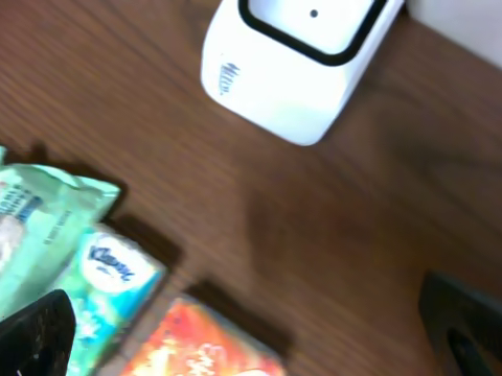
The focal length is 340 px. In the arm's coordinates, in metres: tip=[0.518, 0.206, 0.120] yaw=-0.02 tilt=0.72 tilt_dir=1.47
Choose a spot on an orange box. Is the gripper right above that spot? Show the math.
Orange box: at (208, 350)
Where the gripper would land: (221, 298)
Error right in the picture: about -0.007 m
Error up in the picture: about -0.026 m
Picture right, in the arm's axes = (cos(yaw), sin(yaw)) = (cos(-0.02), sin(-0.02)) = (1.000, -0.020)
Picture up, in the arm's axes = (-sin(yaw), cos(yaw)) = (0.020, 1.000)
Move = error right * picture right + error up * picture up = -0.007 * (1.000, -0.020) + (-0.026) * (0.020, 1.000) = (-0.008, -0.026) m
Goal = tip + move = (0.518, 0.206) + (-0.008, -0.026) = (0.510, 0.180) m
Distance to move = sqrt((-0.008)^2 + (-0.026)^2) = 0.027 m
Lined up (within 0.02 m)? 0.027 >= 0.02, so no
